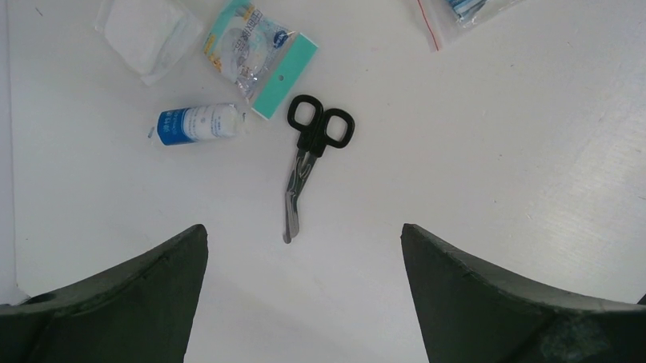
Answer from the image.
left or right of the gripper, the teal-edged packet located at 260,53?
=> Left.
For this image, determine the depth of the teal-edged packet located at 260,53.
=> Approx. 29.5 cm.
